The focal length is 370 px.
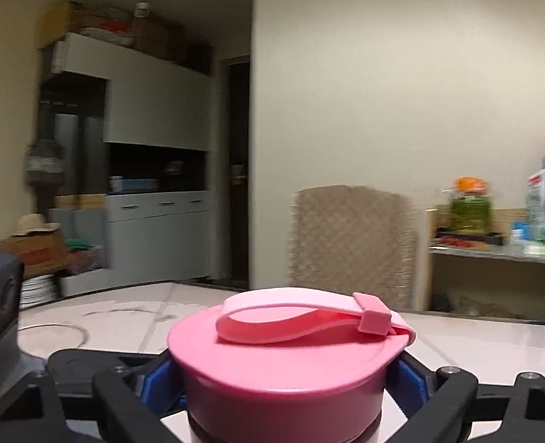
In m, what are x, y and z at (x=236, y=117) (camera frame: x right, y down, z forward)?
(-0.318, -0.917, 3.175)

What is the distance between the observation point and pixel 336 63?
52.93 inches

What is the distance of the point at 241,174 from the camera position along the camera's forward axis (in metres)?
3.177

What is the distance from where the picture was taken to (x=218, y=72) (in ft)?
10.286

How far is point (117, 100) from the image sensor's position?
7.377 feet

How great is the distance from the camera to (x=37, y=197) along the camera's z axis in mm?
2064

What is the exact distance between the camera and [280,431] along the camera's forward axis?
9.7 cm

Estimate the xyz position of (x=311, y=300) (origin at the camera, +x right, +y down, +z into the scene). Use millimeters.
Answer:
(14, 28, 131)

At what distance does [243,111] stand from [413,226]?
2281 millimetres

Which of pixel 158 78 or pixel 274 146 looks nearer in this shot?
pixel 274 146

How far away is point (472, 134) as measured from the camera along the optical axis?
3.729 ft

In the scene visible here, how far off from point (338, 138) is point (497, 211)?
0.635m

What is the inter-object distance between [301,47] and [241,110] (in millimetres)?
1799

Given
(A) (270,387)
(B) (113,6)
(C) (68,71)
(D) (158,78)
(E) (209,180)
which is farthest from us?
(E) (209,180)

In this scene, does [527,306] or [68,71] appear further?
[68,71]

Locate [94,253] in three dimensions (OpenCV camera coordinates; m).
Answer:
(-1.132, 0.178, 2.158)

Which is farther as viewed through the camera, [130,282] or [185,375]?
[130,282]

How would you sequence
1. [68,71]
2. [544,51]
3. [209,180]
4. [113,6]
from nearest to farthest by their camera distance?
[544,51] < [68,71] < [113,6] < [209,180]

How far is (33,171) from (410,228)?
2133 millimetres

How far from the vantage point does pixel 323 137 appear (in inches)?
54.71

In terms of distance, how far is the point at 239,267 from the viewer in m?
3.231

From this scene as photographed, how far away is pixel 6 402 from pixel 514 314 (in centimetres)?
135.6

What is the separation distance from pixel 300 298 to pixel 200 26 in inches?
121.56
